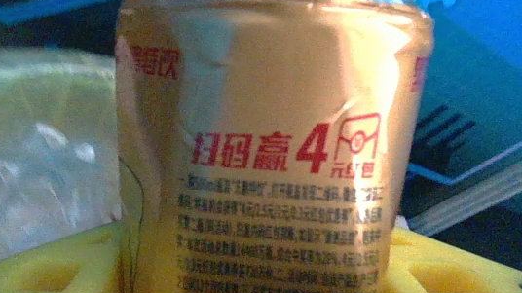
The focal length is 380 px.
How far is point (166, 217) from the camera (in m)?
0.061
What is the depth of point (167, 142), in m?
0.061
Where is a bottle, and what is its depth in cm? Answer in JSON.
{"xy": [273, 53], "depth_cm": 5.7}
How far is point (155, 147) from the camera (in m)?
0.062
